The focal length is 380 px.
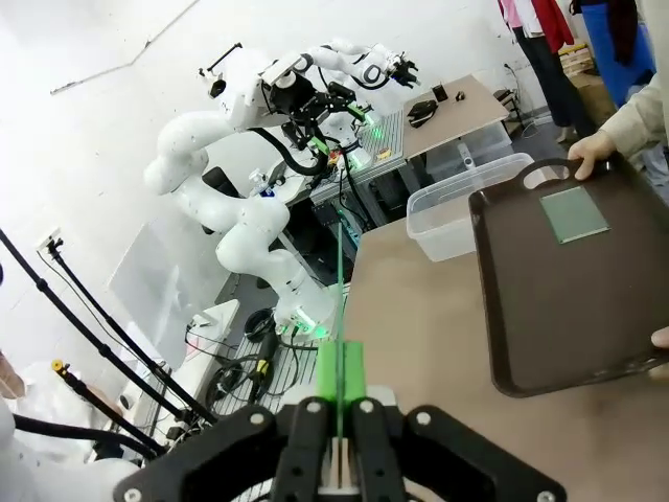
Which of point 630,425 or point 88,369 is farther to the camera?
point 88,369

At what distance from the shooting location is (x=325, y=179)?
7.007ft

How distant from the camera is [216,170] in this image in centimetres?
312.9

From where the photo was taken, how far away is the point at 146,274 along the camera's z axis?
3.966 feet

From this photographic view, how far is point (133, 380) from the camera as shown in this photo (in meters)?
0.984

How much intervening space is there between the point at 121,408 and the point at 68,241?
5.148ft

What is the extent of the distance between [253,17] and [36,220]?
2409 millimetres

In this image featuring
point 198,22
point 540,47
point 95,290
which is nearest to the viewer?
point 540,47

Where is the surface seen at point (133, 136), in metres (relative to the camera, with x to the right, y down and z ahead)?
(-1.861, -1.174, 2.979)

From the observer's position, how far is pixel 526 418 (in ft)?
1.500

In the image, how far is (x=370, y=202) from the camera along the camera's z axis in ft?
6.787

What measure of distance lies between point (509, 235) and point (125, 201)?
3.067 meters

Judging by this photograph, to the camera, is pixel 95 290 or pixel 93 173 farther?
pixel 93 173

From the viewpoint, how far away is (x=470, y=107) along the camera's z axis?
1.893 meters

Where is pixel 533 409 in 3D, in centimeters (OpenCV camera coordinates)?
(28.9, 21.2, 46.1)

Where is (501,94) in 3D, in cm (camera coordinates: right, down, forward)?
(144.1, -145.7, 278.3)

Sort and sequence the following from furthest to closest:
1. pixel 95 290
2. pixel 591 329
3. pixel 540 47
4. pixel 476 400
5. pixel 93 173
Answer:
pixel 93 173 > pixel 95 290 > pixel 540 47 > pixel 476 400 > pixel 591 329

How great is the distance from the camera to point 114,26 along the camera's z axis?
2810mm

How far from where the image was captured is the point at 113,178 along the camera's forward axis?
269.6 cm

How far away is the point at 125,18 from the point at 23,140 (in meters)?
1.775

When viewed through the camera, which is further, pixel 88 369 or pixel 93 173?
pixel 93 173

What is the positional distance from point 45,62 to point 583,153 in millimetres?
3609

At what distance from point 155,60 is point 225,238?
323.0cm
